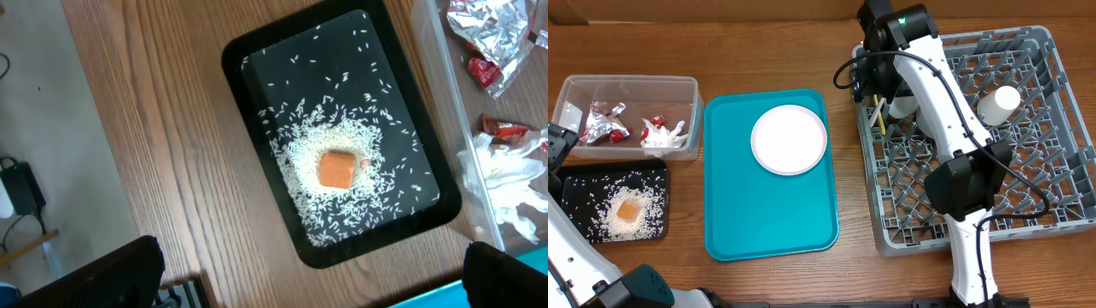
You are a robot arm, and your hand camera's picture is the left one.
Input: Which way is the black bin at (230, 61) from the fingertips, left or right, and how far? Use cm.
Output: 9.8 centimetres to the left
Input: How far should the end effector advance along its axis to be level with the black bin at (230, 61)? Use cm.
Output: 31.0 centimetres
